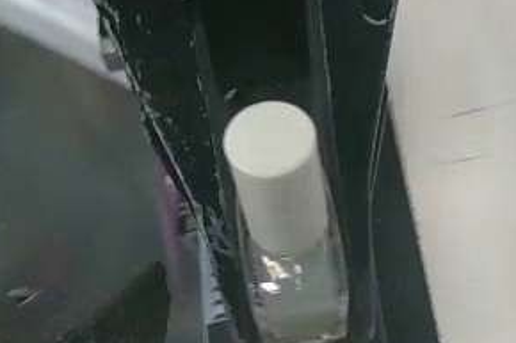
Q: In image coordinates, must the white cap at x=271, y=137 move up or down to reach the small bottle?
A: Down.
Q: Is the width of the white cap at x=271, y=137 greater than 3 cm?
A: No.
